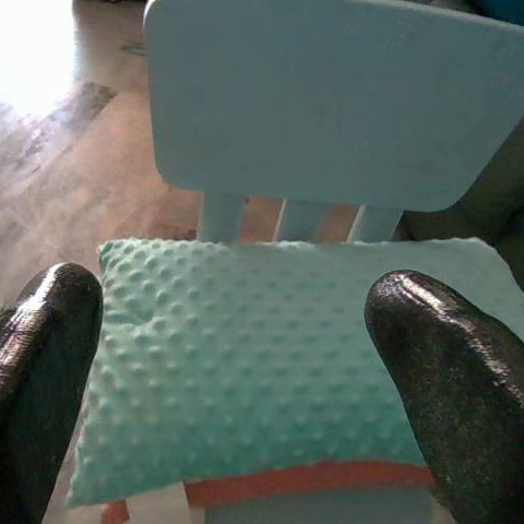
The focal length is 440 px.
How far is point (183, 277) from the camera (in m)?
0.42
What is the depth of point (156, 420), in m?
0.35
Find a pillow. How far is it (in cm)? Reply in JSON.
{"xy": [260, 360], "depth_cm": 37.1}
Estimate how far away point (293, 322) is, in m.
0.40
